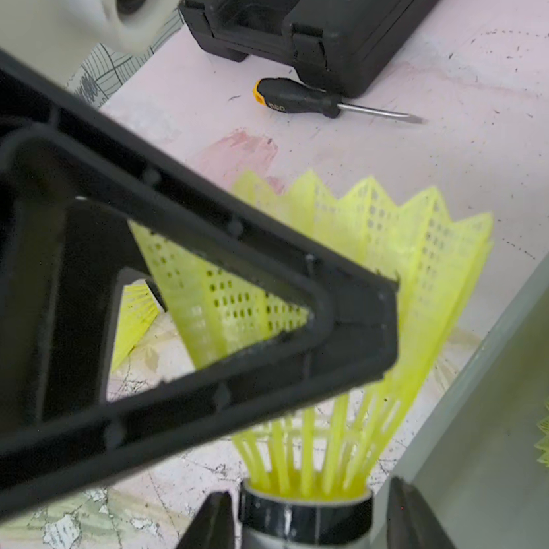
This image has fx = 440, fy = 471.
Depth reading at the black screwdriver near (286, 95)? 388mm
